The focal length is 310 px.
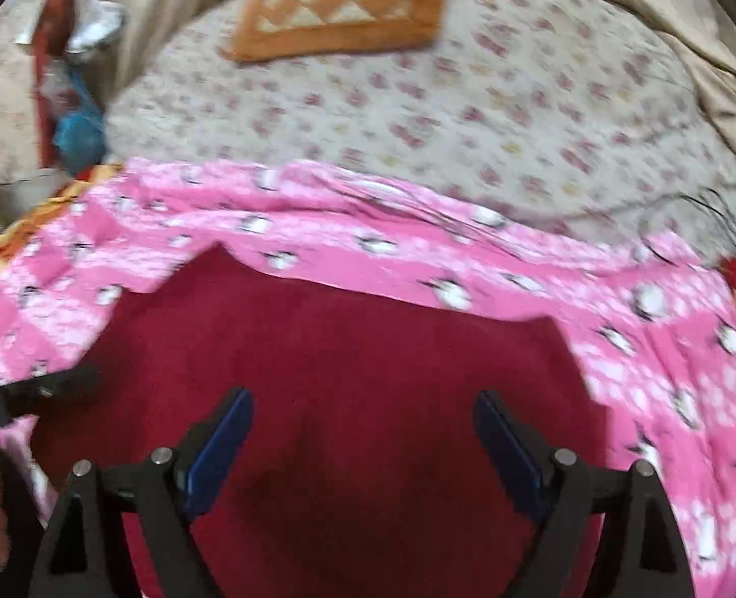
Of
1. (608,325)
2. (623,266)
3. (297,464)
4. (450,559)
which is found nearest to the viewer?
(450,559)

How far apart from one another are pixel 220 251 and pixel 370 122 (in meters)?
0.290

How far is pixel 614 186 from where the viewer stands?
32.6 centimetres

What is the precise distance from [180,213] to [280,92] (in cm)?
28.6

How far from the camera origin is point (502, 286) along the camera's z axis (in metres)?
0.309

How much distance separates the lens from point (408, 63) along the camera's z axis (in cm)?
38.5

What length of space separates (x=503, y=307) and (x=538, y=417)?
13.1cm

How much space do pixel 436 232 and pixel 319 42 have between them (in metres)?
0.388

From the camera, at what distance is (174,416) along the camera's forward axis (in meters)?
0.157

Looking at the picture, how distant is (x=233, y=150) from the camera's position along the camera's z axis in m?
0.482

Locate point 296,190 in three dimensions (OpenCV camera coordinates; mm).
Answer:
(-102, -155, 419)

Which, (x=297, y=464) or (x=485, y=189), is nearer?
(x=297, y=464)

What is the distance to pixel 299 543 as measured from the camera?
113mm

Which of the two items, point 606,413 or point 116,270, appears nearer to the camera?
point 606,413

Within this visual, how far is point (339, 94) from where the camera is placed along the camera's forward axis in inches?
16.85

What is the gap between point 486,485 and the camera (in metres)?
0.135

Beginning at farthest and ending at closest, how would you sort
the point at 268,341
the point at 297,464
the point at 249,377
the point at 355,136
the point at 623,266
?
the point at 355,136 → the point at 623,266 → the point at 268,341 → the point at 249,377 → the point at 297,464

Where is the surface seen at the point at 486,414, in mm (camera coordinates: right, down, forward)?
(41, 39, 97)

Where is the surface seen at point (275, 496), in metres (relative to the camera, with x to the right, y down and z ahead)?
(-0.047, 0.101, 0.131)

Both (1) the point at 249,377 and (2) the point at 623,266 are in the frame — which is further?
(2) the point at 623,266

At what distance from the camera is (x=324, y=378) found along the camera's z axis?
19.4 cm

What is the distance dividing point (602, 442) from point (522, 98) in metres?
0.448

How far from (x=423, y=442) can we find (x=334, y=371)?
0.074m
